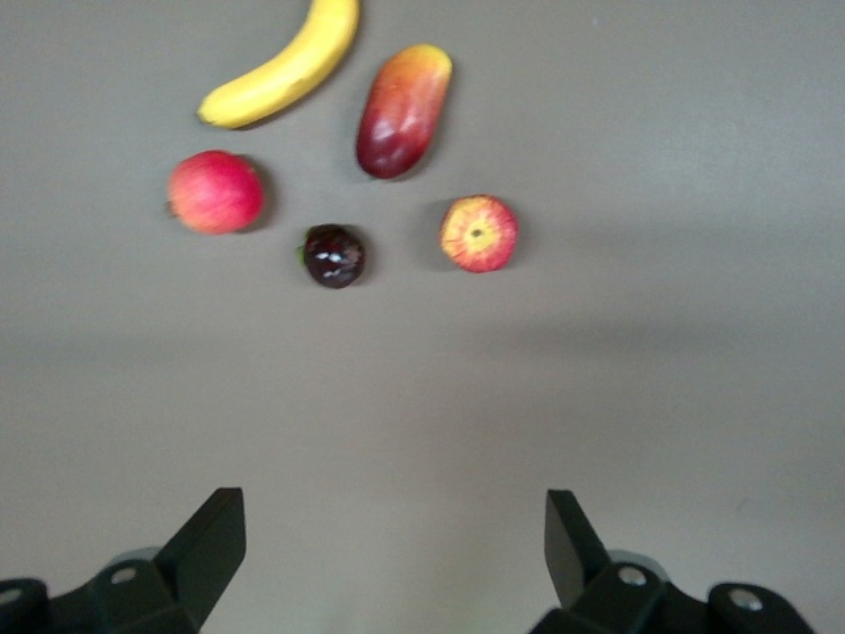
Determine the vertical component, in the gripper camera image, of the apple seen at (481,234)'s offset from the gripper's pointing line.
A. down: 11.4 cm
B. up: 11.4 cm
Answer:
B
Would the gripper still be short of the apple seen at (481,234) after advancing 60 cm in the direction it points?
A. No
B. Yes
Answer:
A
how far sideways is the apple seen at (481,234) from the tool tip
A. right: 5.7 cm
B. left: 5.7 cm
Answer:
A
